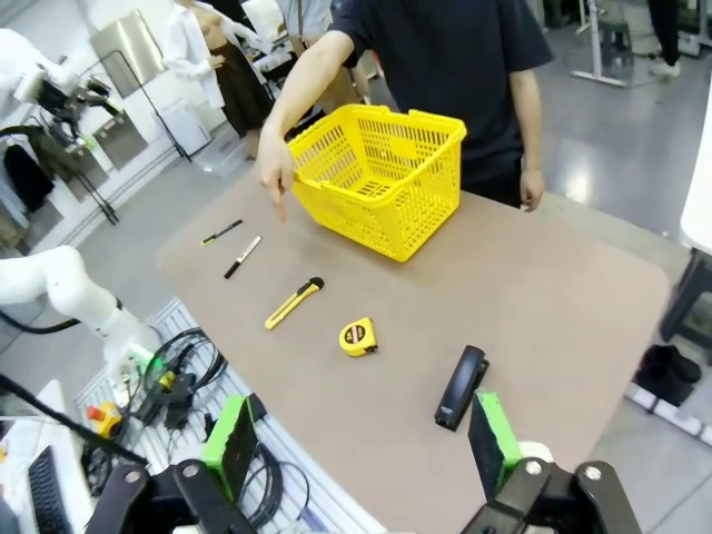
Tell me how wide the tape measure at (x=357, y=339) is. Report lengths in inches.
About 2.4 inches.

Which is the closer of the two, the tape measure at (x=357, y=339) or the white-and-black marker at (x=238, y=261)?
The tape measure.

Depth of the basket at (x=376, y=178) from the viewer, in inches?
About 38.1 inches.

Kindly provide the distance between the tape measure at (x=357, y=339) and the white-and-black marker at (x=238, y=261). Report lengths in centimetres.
About 41.9 centimetres.

